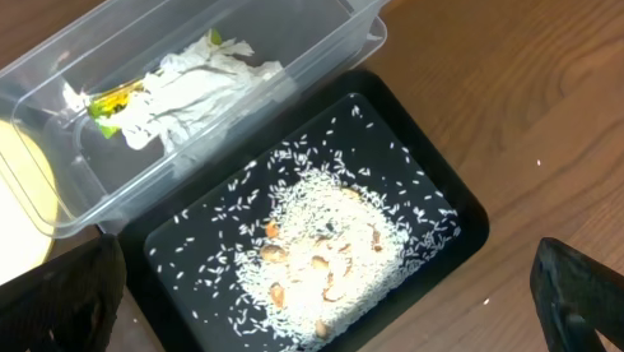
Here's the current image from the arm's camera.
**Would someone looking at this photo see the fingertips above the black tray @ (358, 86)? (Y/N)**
N

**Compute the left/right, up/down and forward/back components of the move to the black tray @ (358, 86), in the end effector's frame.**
right by 1.3 in, down by 2.6 in and forward by 12.3 in

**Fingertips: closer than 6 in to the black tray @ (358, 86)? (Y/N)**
N

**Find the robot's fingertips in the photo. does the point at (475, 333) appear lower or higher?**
lower

